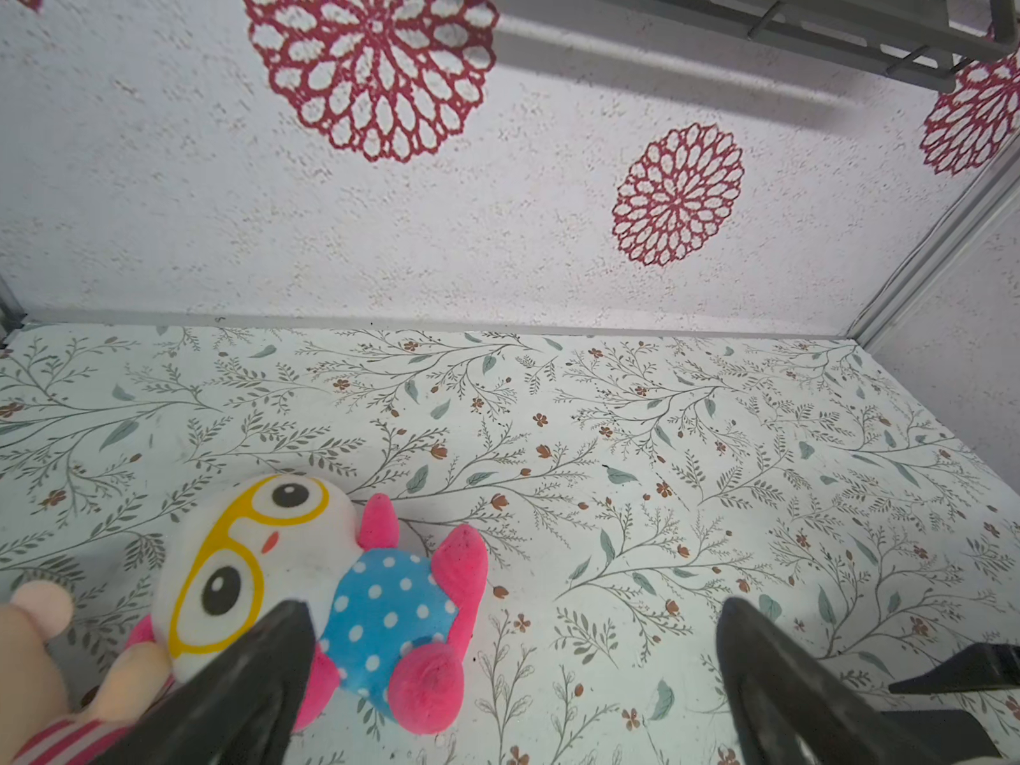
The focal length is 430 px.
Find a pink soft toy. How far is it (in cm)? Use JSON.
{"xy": [266, 546], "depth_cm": 24.6}
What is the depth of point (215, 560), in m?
0.23
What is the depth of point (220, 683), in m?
0.07
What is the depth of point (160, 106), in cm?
35.0
